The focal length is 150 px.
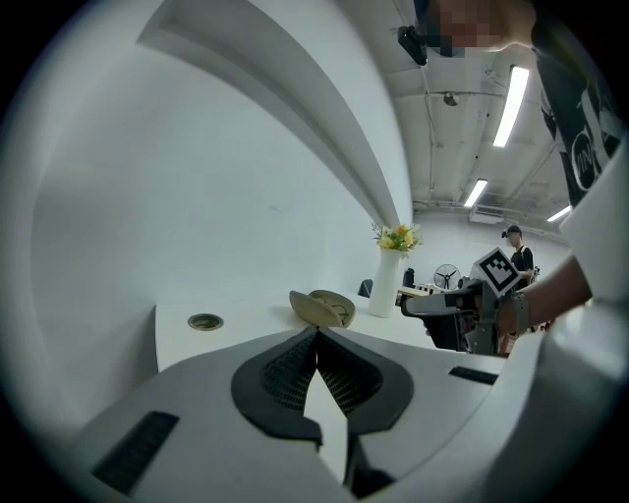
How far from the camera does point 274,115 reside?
14.82 inches

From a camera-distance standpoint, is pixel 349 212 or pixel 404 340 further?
pixel 349 212

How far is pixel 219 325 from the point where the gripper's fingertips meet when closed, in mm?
246

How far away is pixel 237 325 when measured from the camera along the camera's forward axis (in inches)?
10.20

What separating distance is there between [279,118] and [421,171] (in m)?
3.76

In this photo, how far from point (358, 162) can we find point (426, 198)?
14.723 feet

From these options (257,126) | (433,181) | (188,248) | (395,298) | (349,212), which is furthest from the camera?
(433,181)

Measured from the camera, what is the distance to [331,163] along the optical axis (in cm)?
66.1

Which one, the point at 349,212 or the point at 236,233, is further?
the point at 349,212

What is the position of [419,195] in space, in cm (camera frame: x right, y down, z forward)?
(308.3, -166.7, 371.1)

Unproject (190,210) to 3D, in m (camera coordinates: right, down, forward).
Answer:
(-0.271, -0.088, 0.261)

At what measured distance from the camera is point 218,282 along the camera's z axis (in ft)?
1.09

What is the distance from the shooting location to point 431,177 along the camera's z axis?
275.1 cm

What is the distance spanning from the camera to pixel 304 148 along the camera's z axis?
504mm

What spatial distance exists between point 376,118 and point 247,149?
869 millimetres

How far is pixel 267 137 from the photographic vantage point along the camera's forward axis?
14.91 inches

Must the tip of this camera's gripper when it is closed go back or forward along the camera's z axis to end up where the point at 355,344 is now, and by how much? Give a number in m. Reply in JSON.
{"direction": "back", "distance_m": 0.029}

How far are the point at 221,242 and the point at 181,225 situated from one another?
4.00 inches

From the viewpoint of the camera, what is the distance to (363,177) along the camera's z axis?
0.91 metres

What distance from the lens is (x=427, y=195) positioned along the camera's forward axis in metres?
3.55

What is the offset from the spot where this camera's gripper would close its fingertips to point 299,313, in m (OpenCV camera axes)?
(-0.048, 0.106, 0.248)

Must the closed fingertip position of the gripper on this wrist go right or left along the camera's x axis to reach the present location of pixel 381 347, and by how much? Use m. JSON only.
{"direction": "right", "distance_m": 0.032}

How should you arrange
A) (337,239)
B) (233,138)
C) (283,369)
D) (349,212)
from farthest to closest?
(349,212) → (337,239) → (233,138) → (283,369)

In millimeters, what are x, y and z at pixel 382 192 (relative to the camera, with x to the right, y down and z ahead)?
(522, -457, 1040)

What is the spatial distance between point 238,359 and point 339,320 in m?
0.26

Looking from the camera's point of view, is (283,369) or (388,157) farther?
(388,157)

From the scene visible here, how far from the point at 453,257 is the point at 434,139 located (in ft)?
12.51
